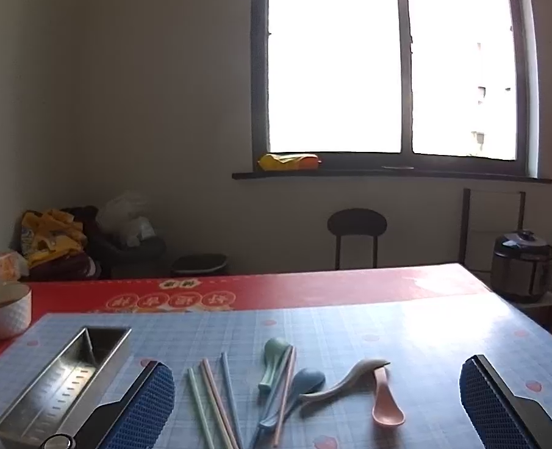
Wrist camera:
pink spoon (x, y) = column 385, row 403
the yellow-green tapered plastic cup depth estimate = yellow-green tapered plastic cup not visible
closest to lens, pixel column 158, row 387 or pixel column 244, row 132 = pixel column 158, row 387
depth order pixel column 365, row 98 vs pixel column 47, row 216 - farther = pixel column 365, row 98
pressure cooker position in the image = column 521, row 266
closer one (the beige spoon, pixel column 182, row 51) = the beige spoon
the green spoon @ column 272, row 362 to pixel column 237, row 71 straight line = 130 centimetres
